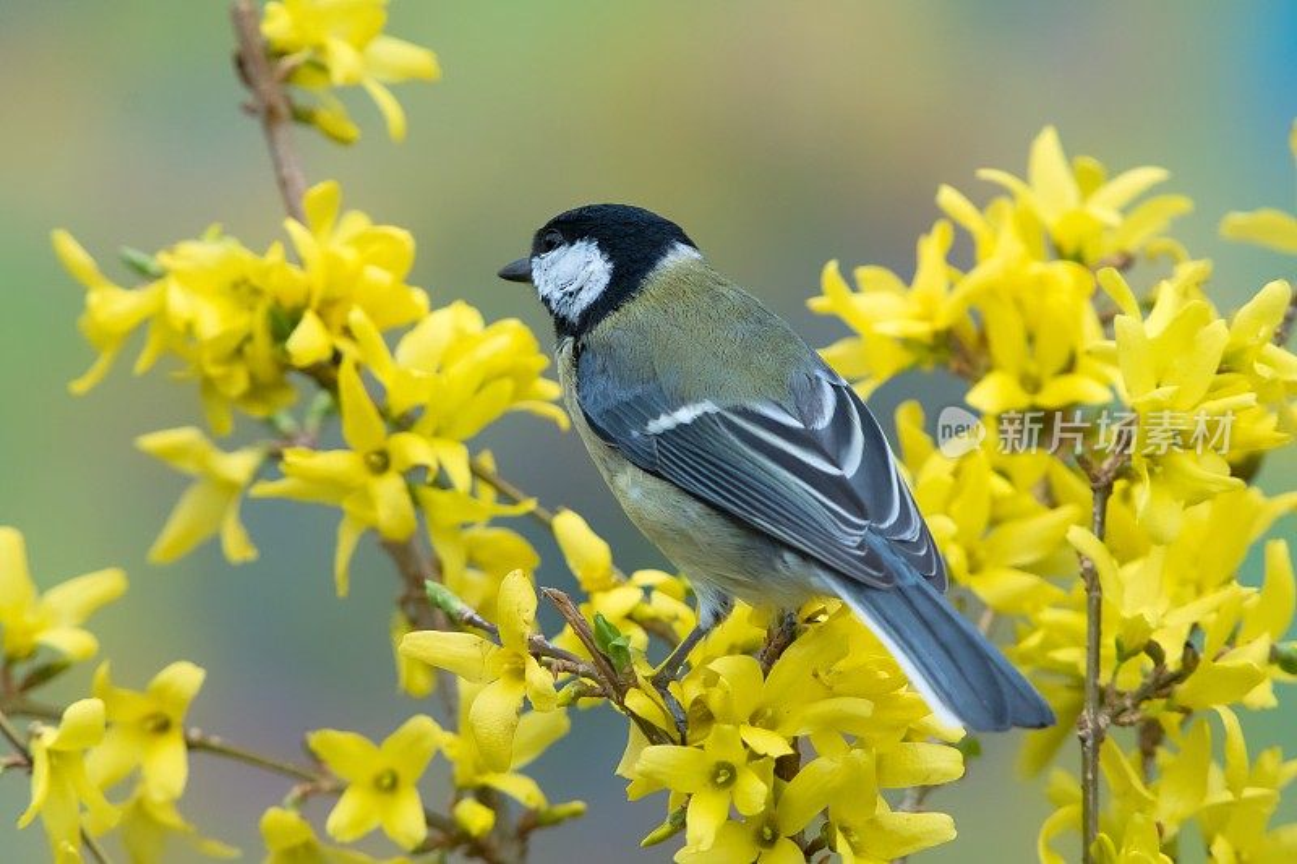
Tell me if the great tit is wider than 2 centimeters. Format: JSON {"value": true}
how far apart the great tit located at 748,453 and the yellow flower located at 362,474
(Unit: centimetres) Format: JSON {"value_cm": 7.2}
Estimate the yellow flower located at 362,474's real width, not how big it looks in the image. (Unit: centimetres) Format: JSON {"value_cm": 3.0}
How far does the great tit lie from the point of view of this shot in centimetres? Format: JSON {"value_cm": 48.1}
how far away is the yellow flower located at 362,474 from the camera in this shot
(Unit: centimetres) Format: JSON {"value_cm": 45.8}
